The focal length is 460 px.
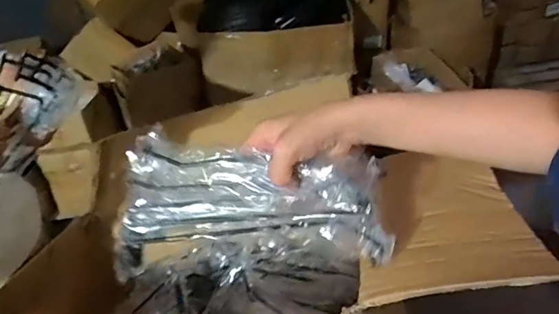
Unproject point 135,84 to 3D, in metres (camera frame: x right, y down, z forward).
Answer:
(-0.572, -0.288, 1.818)

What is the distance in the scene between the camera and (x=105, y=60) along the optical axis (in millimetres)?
1989

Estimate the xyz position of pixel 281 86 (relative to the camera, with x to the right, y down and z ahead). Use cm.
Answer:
(0.6, -26.4, 169.6)

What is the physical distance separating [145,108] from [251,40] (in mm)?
563

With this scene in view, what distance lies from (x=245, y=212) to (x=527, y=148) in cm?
27.2

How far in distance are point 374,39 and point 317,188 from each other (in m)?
1.882

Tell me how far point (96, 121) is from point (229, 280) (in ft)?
4.224

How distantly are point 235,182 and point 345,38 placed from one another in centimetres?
129.2

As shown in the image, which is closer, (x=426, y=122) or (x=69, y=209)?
(x=426, y=122)

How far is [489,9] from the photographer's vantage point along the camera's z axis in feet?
7.349

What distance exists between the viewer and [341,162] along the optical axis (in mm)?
481

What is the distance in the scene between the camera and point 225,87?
1749 mm

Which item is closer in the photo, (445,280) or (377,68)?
(445,280)

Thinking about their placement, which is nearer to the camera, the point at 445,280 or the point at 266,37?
the point at 445,280

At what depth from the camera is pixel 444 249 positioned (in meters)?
0.515

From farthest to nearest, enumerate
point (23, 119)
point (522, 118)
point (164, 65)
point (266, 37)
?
point (164, 65) > point (266, 37) > point (23, 119) > point (522, 118)

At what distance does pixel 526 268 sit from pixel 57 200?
1.914 meters

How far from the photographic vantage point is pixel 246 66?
165.1 centimetres

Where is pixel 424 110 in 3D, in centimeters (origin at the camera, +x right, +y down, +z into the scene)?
(13.6, -4.4, 43.0)

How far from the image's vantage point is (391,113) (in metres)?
0.431

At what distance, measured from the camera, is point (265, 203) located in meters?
0.451

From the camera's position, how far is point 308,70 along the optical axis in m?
1.667

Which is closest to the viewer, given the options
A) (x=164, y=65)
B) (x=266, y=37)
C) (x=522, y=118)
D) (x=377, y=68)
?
(x=522, y=118)
